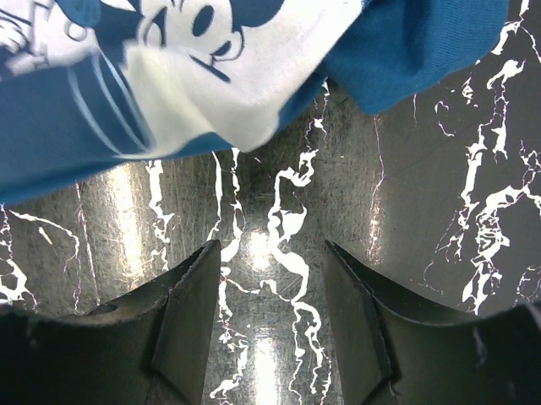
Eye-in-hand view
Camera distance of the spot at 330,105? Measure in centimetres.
18.2
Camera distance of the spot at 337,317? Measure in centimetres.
11.6
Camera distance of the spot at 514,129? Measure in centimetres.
19.8
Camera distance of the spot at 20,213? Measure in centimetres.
18.2
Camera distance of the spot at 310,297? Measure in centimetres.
21.9
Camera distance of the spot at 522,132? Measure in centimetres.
19.9
